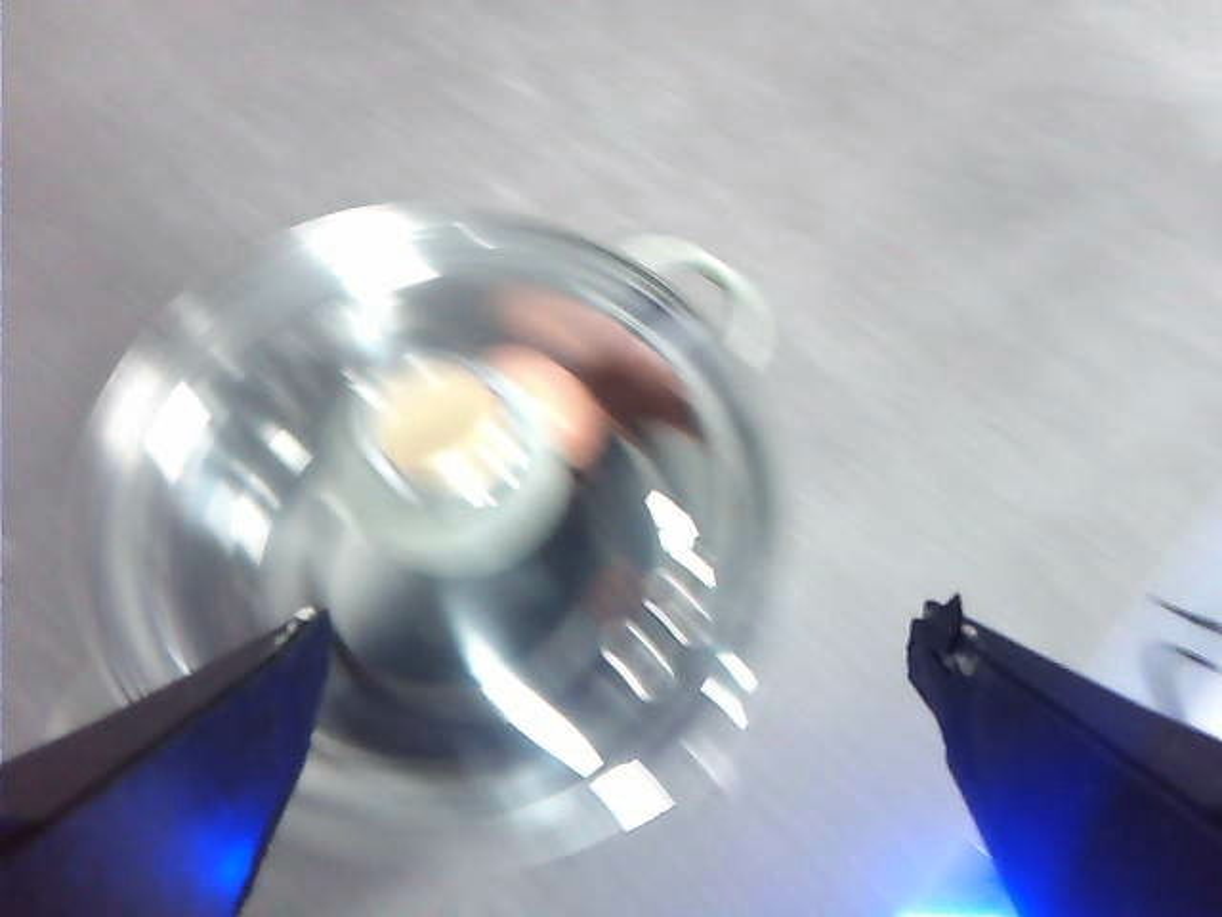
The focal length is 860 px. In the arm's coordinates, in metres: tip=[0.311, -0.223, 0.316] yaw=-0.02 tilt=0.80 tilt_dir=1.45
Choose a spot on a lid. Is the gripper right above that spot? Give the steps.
Lid: pixel (455, 430)
Spot straight below the gripper: (562, 791)
Error right in the picture ≈ -0.041 m
Error up in the picture ≈ 0.089 m
Picture right, in the arm's axes = (cos(yaw), sin(yaw)) = (cos(-0.02), sin(-0.02)) = (1.000, -0.020)
Picture up, in the arm's axes = (-sin(yaw), cos(yaw)) = (0.020, 1.000)
Move = error right * picture right + error up * picture up = -0.041 * (1.000, -0.020) + 0.089 * (0.020, 1.000) = (-0.039, 0.090) m
Goal = tip + move = (0.311, -0.223) + (-0.039, 0.090) = (0.272, -0.133) m
Distance to move = sqrt((-0.039)^2 + 0.090^2) = 0.098 m
Lined up (within 0.02 m)? 0.098 >= 0.02, so no
